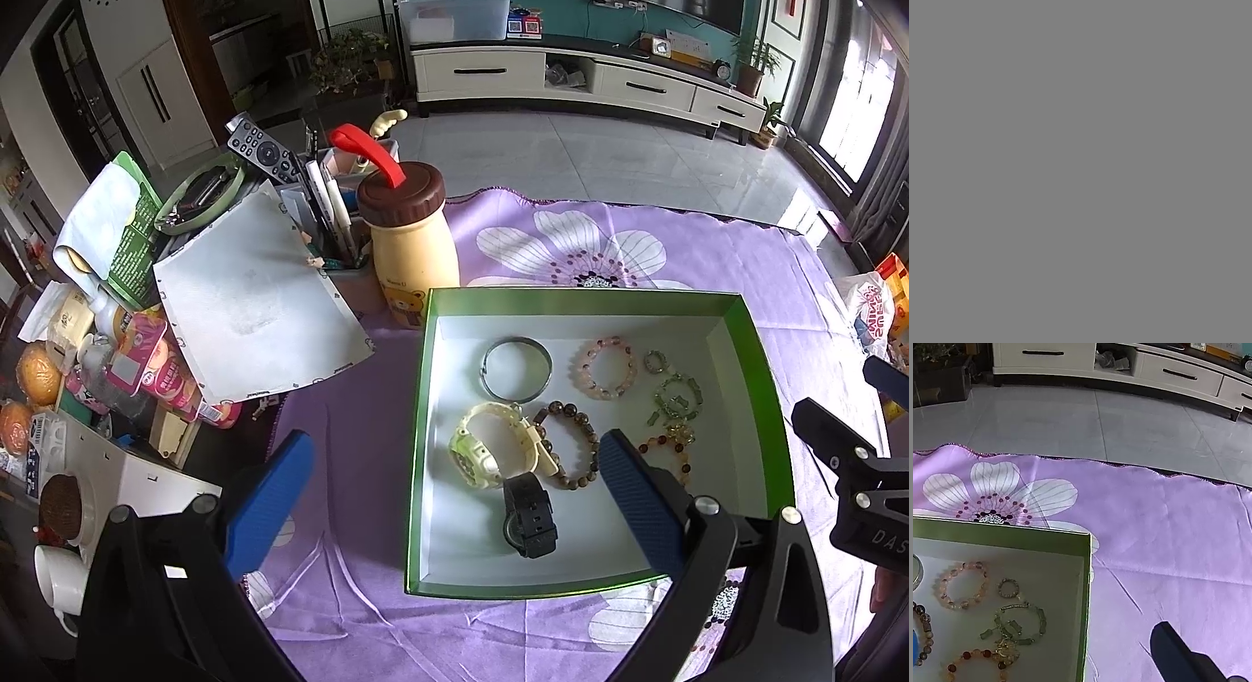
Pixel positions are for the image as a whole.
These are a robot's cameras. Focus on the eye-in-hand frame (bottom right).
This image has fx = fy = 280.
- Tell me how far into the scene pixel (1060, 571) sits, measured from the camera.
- Around 0.288 m.
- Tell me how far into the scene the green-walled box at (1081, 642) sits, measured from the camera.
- Around 0.192 m.
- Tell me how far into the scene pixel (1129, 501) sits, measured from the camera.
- Around 0.393 m.
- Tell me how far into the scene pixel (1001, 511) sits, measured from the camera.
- Around 0.353 m.
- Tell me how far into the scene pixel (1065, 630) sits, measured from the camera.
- Around 0.254 m.
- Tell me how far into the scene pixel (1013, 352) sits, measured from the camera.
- Around 1.417 m.
